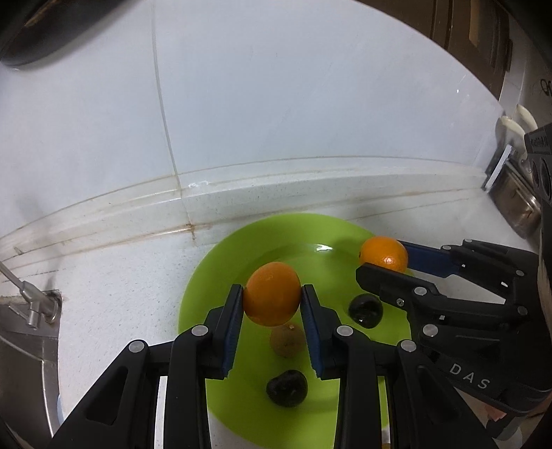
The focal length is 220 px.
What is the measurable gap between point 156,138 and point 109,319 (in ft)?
0.585

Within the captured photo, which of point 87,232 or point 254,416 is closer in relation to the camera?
point 254,416

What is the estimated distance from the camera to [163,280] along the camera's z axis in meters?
0.186

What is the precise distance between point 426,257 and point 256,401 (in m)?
0.153

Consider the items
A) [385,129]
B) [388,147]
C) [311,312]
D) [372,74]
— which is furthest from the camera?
[388,147]

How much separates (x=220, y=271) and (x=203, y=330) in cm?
10.8

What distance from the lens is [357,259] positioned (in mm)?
203

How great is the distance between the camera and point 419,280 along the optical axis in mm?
93

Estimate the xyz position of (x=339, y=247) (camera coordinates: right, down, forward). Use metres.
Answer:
(0.064, 0.022, 0.211)

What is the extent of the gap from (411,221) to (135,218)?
0.354 m

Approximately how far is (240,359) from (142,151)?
0.198 m

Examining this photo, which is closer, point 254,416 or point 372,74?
point 254,416

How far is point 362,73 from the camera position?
0.539ft

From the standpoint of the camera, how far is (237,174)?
21.8 centimetres

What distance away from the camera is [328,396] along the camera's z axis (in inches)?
4.73

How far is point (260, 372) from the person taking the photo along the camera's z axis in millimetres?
132

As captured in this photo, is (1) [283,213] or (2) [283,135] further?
(1) [283,213]

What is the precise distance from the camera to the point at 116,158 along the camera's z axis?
15.7 cm

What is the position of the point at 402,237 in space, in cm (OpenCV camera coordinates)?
(16.3, 1.5, 24.5)

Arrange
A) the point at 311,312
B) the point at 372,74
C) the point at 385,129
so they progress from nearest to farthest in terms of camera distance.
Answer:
1. the point at 311,312
2. the point at 372,74
3. the point at 385,129

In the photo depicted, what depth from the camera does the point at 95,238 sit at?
19.2 cm

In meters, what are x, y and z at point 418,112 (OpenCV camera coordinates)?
(0.187, -0.150, 0.211)

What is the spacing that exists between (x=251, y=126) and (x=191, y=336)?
0.580ft
